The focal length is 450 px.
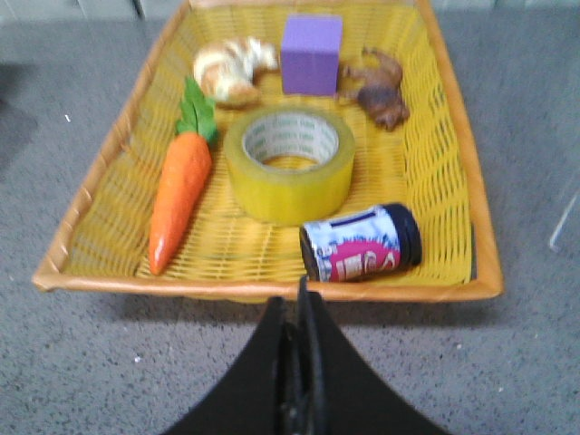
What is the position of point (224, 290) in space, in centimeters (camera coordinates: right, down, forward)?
(-3.8, 5.0, 26.7)

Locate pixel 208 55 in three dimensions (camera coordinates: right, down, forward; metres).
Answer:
(-0.082, -0.158, 0.468)

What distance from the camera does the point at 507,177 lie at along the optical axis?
1.325 ft

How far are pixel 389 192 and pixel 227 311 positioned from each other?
17.2 cm

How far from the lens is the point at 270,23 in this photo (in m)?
0.51

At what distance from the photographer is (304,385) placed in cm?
9.6

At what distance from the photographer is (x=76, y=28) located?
0.67 meters

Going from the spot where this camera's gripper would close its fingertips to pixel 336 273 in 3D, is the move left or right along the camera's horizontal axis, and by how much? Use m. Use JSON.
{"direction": "right", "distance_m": 0.030}

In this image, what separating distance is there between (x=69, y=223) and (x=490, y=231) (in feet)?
0.92

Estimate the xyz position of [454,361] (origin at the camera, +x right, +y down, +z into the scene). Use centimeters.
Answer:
(11.0, 10.2, 29.7)

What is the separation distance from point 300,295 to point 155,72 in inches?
15.54

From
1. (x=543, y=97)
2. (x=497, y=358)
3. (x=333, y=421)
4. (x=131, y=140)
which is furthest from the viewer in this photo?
(x=543, y=97)

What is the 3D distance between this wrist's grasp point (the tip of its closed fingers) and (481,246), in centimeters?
20.4

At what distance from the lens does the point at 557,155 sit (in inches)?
16.54

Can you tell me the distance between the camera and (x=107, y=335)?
325 mm

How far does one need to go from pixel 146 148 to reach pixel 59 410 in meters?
0.22

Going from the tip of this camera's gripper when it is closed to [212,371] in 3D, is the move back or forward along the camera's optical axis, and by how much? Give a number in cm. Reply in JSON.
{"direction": "forward", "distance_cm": 18.6}

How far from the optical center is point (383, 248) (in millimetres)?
303

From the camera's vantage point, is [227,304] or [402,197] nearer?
[227,304]

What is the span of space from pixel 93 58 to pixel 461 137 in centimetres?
49.2

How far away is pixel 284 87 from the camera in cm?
48.4

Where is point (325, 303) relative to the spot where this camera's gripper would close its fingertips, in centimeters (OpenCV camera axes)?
(2.5, 3.9, 21.2)

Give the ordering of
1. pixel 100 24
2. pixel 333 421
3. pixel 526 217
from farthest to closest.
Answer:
pixel 100 24 > pixel 526 217 > pixel 333 421

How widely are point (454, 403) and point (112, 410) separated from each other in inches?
8.51

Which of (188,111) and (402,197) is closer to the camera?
(402,197)

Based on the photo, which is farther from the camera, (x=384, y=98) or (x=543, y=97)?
(x=543, y=97)

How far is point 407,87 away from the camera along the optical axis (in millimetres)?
463
